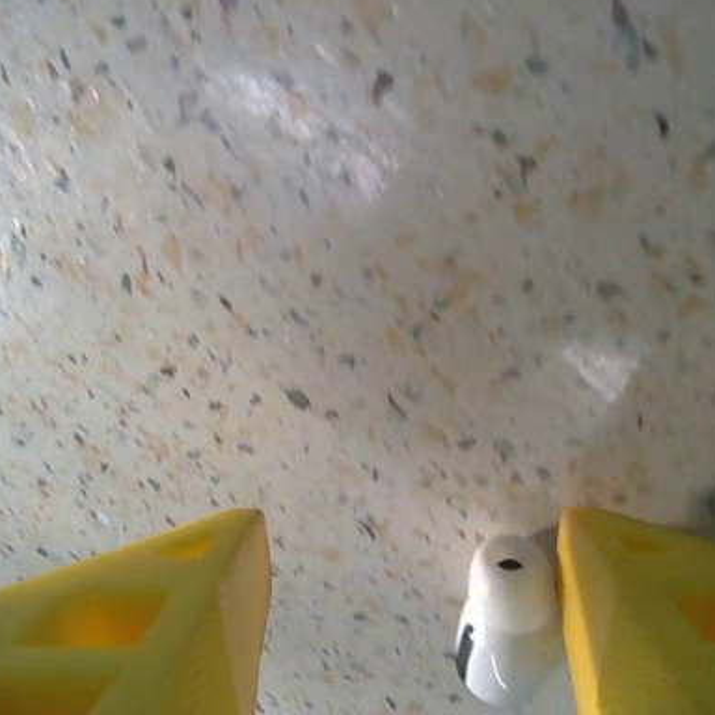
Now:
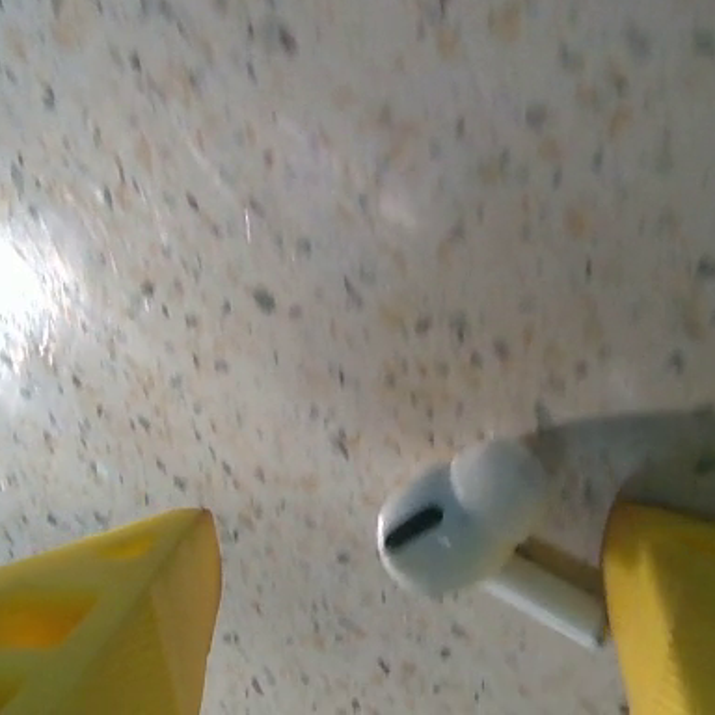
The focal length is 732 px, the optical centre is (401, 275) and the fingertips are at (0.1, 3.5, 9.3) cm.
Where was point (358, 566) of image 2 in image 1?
[375, 624]
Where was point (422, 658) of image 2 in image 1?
[430, 700]
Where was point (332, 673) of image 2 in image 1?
[337, 702]
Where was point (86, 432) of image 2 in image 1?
[87, 483]
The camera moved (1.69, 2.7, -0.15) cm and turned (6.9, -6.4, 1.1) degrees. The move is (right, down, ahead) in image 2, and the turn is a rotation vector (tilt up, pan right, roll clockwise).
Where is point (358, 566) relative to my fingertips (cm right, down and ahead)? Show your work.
Match in image 1: (375, 624)
Lens distortion: small
Without the rotation = (375, 624) rotated by (-6.9, 6.4, -1.1) degrees = (466, 740)
Disparity in y = 740 - 566 = 174 px
Pixels from centre = 740 - 275 = 465 px
Depth = (focal length * move down - pixels from centre * move ahead) / disparity = (732 * 2.7 - 465 * (-0.15)) / 174 = (1976.4 - (-69.75)) / 174 = 2046.15 / 174 = 11.8 cm
Right of the camera = (x - centre x) * depth / focal length = (358 - 401) * 11.8 / 732 = -0.7 cm
Down from the camera = (y - centre y) * depth / focal length = (566 - 275) * 11.8 / 732 = 4.7 cm
From the fingertips = (right, down, depth) - fingertips = (-0.7, 4.7, 11.8) - (0.1, 3.5, 9.3) = (-0.8, 1.2, 2.5) cm
Between the fingers? no
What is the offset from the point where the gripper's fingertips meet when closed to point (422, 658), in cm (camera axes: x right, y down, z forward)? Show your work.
Match in image 1: (430, 700)
Lens distortion: small
Without the rotation = (430, 700) rotated by (-6.9, 6.4, -1.1) degrees = (529, 832)
Disparity in y = 832 - 658 = 174 px
Pixels from centre = 832 - 275 = 557 px
Depth = (focal length * move down - pixels from centre * move ahead) / disparity = (732 * 2.7 - 557 * (-0.15)) / 174 = (1976.4 - (-83.55)) / 174 = 2059.95 / 174 = 11.8 cm
Right of the camera = (x - centre x) * depth / focal length = (422 - 401) * 11.8 / 732 = 0.3 cm
Down from the camera = (y - centre y) * depth / focal length = (658 - 275) * 11.8 / 732 = 6.2 cm
From the fingertips = (right, down, depth) - fingertips = (0.3, 6.2, 11.8) - (0.1, 3.5, 9.3) = (0.2, 2.7, 2.5) cm
Between the fingers? no
